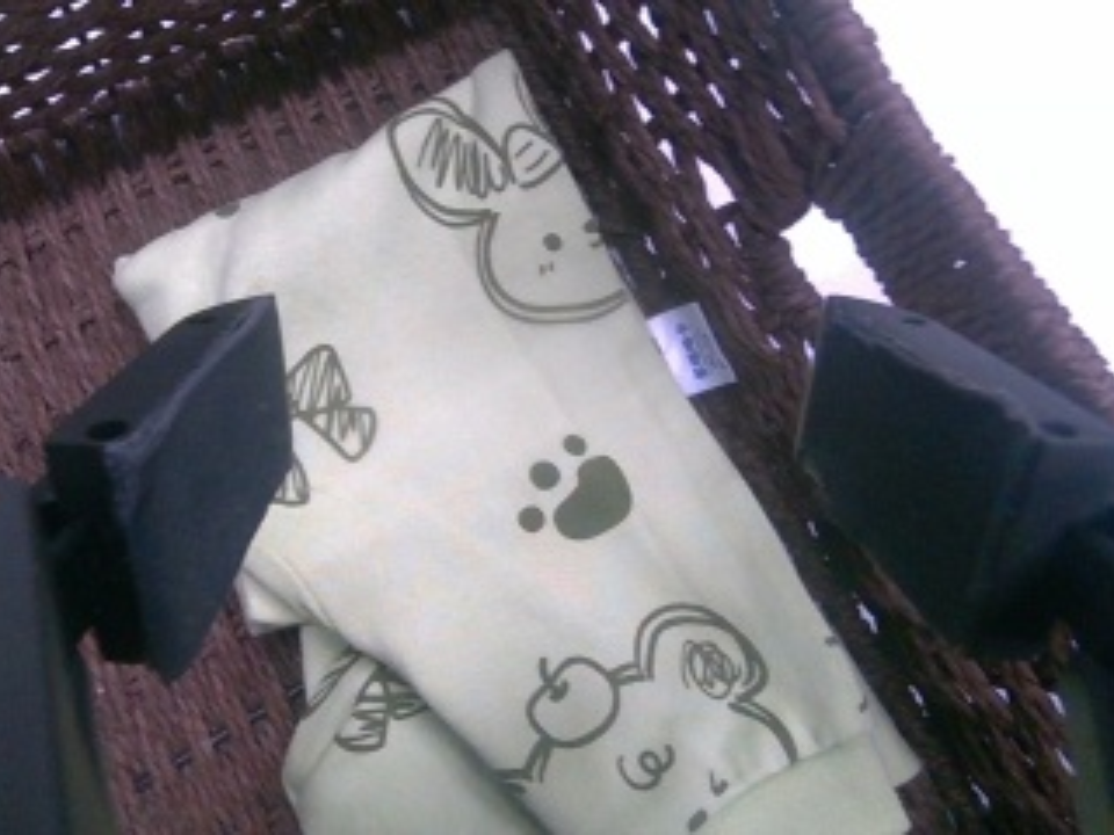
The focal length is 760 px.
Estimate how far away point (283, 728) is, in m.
0.20
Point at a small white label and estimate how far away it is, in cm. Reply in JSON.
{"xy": [680, 332], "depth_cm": 22.1}
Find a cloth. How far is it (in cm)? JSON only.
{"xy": [516, 551], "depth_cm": 19.1}
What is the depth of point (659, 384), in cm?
20.4
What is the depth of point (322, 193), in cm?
20.3
